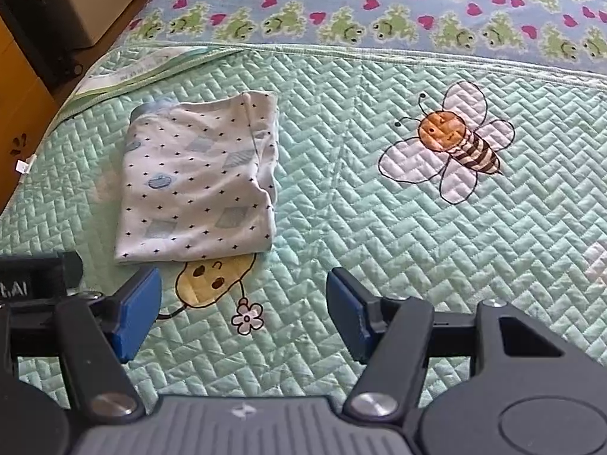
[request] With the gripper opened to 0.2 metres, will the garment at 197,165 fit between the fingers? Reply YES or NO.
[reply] YES
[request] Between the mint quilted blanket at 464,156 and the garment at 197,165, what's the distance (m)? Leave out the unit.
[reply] 0.302
